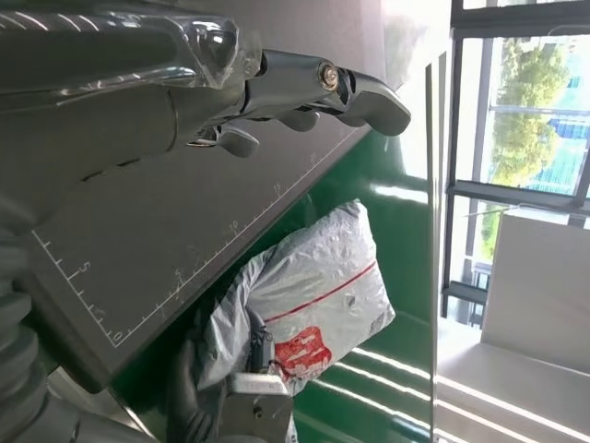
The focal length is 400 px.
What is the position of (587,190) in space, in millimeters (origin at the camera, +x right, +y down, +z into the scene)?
(1910, -202, 2540)

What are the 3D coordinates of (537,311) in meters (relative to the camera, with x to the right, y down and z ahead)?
(1.753, 0.649, 2.817)

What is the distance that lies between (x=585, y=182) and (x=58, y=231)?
3.09 m

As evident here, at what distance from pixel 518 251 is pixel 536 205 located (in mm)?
359

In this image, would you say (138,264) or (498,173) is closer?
(138,264)

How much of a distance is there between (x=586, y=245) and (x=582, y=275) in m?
0.22

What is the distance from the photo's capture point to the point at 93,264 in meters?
0.19

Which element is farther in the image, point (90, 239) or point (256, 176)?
point (256, 176)

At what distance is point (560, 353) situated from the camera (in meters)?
2.81

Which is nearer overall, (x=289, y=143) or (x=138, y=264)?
(x=138, y=264)

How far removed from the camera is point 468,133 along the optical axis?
298.6cm

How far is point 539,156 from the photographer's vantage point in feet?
8.87

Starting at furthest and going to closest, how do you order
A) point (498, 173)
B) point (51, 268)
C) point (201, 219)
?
point (498, 173) → point (201, 219) → point (51, 268)

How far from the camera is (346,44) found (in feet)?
1.08

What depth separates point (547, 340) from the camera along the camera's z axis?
2.85 metres

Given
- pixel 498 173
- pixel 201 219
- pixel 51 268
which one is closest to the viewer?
pixel 51 268

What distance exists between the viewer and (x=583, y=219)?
2.46 m

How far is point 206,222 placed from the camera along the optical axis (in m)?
0.24

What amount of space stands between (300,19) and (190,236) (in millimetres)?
165

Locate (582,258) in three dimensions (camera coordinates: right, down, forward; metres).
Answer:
(1.824, 0.237, 2.470)

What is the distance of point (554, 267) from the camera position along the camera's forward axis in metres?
2.62

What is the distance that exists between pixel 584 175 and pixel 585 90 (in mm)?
534

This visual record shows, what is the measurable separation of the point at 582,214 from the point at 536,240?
1.007 feet
